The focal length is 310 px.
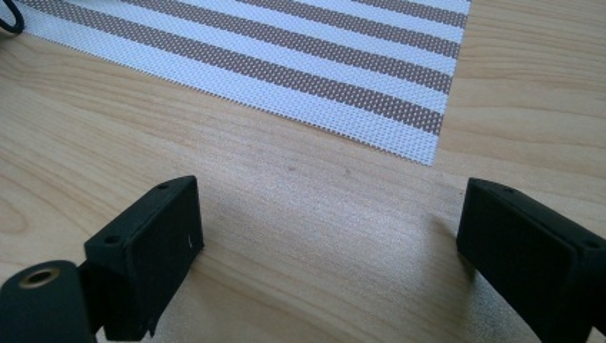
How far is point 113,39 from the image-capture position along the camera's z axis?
0.147 metres

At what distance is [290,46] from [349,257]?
0.099 metres

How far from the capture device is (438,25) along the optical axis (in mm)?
152

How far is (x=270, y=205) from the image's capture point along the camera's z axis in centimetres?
10.8

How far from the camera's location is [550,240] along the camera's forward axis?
59 mm

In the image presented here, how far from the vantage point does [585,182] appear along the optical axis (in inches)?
4.41

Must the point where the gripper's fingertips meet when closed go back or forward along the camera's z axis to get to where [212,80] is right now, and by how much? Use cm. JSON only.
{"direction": "forward", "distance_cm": 2.2}

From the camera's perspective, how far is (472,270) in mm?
97

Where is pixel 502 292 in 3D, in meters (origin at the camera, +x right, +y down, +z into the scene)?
(0.047, 0.028, 0.073)

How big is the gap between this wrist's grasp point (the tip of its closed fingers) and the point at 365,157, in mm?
19

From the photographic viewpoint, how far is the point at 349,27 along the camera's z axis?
0.493ft

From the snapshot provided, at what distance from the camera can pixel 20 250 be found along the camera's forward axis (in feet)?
0.331

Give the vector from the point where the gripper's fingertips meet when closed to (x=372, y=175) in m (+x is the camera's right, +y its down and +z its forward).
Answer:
(0.017, -0.005, 0.001)

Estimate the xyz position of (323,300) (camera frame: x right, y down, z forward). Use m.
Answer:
(0.006, 0.039, 0.093)

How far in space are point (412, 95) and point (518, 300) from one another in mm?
87

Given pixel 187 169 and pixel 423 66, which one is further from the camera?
pixel 423 66

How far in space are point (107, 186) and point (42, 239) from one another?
0.025m

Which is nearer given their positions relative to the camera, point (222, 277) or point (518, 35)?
point (222, 277)

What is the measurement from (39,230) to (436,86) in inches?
6.27

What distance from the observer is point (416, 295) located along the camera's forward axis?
0.309 ft

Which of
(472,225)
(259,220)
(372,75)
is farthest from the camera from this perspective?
(372,75)

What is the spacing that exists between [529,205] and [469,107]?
0.070 meters

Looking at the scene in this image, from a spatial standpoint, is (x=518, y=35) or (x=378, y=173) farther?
(x=518, y=35)

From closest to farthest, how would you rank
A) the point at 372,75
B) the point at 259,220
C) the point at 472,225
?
the point at 472,225 → the point at 259,220 → the point at 372,75

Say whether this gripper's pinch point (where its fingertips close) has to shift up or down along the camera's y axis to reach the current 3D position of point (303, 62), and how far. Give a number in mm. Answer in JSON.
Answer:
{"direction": "up", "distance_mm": 56}

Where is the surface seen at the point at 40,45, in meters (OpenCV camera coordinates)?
(-0.124, -0.060, 0.146)

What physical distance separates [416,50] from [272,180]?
9.2 cm
